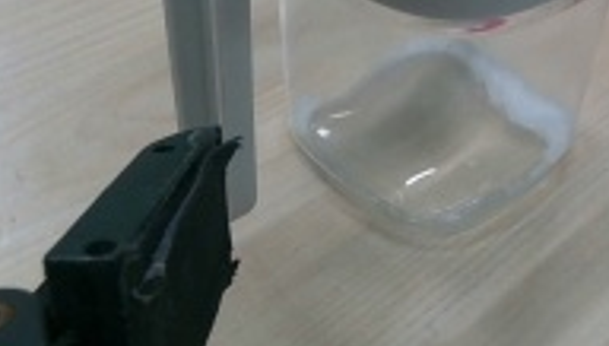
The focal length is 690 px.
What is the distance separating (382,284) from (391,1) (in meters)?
0.07

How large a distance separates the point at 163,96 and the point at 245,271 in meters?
0.08

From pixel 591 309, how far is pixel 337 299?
62 mm

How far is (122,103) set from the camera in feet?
0.75

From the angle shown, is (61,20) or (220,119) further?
(61,20)

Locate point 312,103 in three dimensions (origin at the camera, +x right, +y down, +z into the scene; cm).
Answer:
(0.2, -1.9, 18.5)

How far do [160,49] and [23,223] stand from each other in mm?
84

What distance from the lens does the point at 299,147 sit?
0.677 feet

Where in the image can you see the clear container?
[448,58]

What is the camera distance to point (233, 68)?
0.13 m

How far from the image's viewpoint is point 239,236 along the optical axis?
187 millimetres

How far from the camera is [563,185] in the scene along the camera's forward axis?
7.57 inches

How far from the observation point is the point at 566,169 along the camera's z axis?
0.20 meters

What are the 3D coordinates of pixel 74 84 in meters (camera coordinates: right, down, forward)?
(-0.076, -0.030, 0.238)

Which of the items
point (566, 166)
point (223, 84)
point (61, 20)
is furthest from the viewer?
point (61, 20)

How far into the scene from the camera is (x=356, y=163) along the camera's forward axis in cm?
19.2

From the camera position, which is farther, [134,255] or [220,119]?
[220,119]

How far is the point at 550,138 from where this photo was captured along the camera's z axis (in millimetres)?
188
